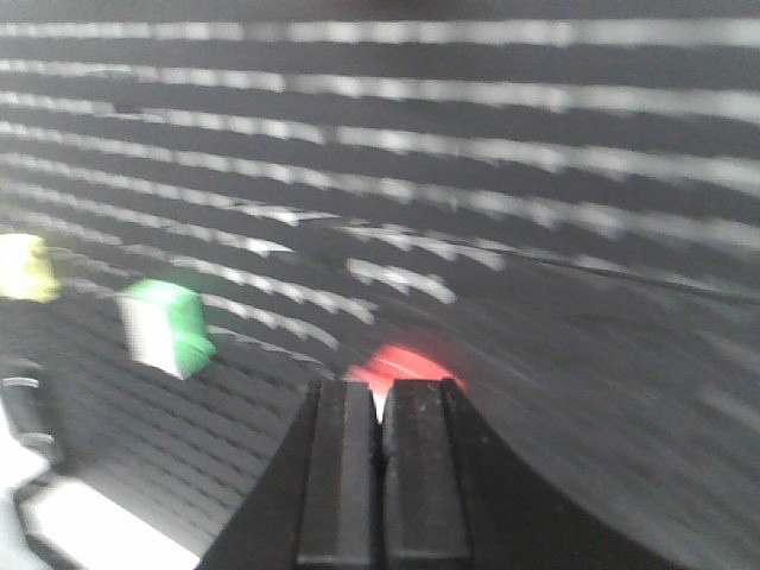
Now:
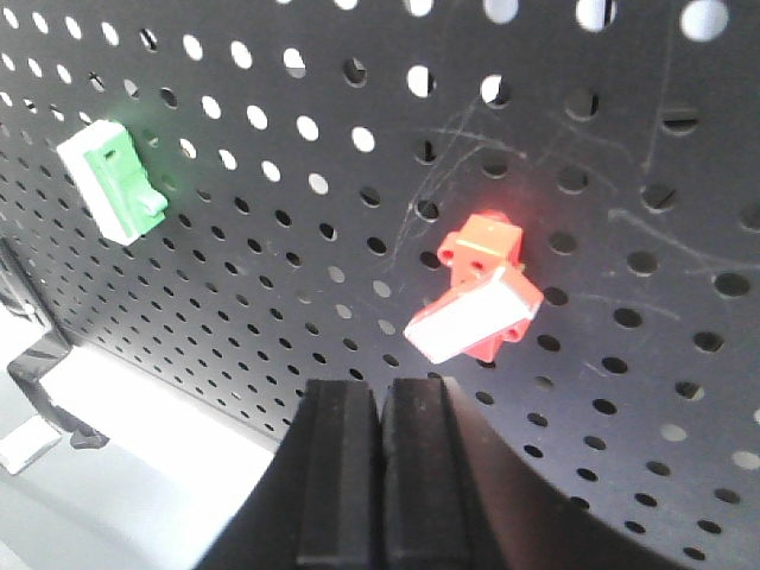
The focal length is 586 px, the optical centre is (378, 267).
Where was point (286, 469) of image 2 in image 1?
on the gripper
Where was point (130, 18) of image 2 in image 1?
[215, 221]
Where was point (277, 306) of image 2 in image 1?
hidden
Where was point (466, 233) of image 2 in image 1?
hidden
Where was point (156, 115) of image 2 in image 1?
[217, 285]
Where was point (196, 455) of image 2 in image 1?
out of view
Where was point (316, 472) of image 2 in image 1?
on the gripper
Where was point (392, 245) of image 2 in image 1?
hidden
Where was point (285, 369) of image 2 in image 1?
hidden
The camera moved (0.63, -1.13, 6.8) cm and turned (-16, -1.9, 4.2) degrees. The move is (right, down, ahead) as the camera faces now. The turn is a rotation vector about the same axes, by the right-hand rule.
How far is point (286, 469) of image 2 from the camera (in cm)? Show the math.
Same point in image 1: it moves with the camera, so can't triangulate
Depth ~ 8.6 cm
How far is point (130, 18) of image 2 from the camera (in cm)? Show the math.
Same point in image 1: (215, 221)
Lens distortion: small
Without the rotation = (215, 221) rotated by (16, 1.9, -4.2) degrees = (217, 62)
Parallax in x = 217 - 130 = 87 px
Pixels from centre = 217 - 378 = -161 px
Depth = (focal length * move right - pixels from centre * move ahead) / parallax = (586 * 0.63 - (-161) * 6.8) / 87 = (369.18 - (-1094.8)) / 87 = 1463.98 / 87 = 16.8 cm
